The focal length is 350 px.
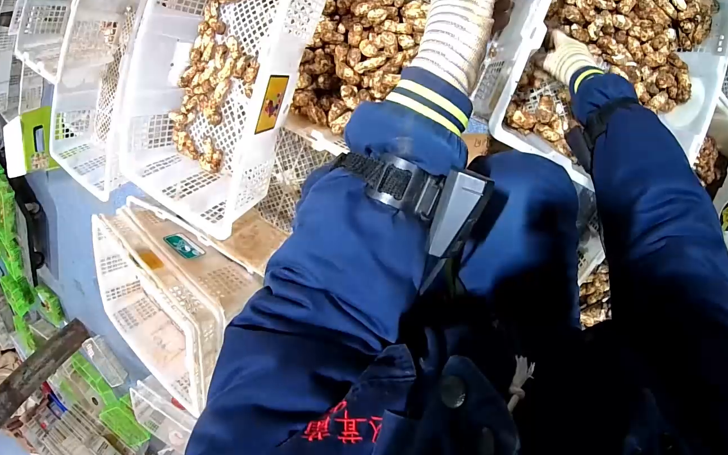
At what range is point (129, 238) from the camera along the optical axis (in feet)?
2.350

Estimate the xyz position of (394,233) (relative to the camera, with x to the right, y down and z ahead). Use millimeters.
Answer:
(22, 4, 249)

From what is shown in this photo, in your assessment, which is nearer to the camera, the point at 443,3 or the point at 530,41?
the point at 443,3

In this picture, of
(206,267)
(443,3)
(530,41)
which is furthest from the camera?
(206,267)

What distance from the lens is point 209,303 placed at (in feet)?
2.189

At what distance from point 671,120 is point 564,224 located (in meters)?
0.361

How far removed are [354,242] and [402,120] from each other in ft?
0.300

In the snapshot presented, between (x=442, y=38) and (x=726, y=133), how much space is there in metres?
0.919

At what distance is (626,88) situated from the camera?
12.34 inches

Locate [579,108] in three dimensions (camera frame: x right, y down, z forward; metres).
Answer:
(0.283, -0.155, 0.372)

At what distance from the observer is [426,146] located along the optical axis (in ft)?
0.761

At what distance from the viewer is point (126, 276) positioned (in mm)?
907

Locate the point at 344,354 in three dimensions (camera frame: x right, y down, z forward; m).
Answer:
(-0.017, 0.096, 0.249)

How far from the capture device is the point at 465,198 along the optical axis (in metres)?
0.238

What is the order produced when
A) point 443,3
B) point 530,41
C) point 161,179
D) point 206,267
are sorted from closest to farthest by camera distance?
point 443,3, point 530,41, point 161,179, point 206,267

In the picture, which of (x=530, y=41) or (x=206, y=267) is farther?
(x=206, y=267)

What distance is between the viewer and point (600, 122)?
1.112ft

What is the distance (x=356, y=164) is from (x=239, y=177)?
0.327 meters

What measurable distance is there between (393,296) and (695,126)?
1.881 feet

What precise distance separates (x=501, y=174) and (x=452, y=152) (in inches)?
7.21

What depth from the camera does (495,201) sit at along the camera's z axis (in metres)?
0.392

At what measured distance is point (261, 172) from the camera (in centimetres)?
64.0
